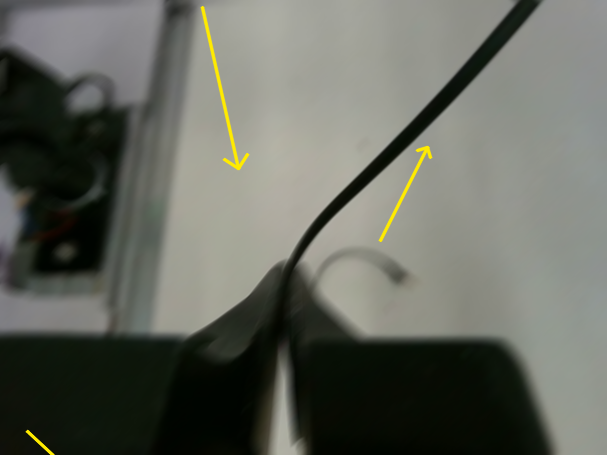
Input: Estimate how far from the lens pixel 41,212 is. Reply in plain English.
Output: It's roughly 36.5 cm from the lens.
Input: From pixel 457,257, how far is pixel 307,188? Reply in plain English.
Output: Close to 15.4 cm.
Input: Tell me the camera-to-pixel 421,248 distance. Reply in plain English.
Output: 34.0 cm or so.
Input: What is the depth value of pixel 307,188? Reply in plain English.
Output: Roughly 36.7 cm.
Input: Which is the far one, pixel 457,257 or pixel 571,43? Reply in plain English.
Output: Pixel 571,43, I'd say.
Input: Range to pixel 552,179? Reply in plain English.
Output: Approximately 35.3 cm.
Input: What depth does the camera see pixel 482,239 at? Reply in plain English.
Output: That's 33.9 cm.
